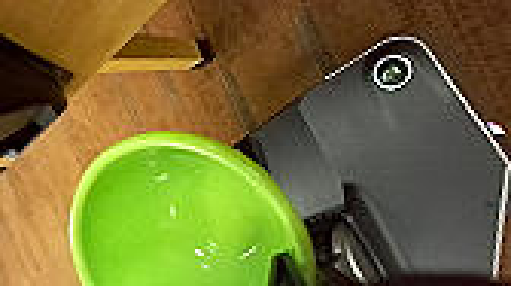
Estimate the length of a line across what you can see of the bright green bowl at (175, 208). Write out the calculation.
Actual span: about 11.4 cm
Edge pixels: (74, 208), (290, 208)
Apparent span = 290 - 74 = 216 px
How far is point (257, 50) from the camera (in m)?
0.89
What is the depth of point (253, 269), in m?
0.16
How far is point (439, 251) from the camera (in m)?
0.45
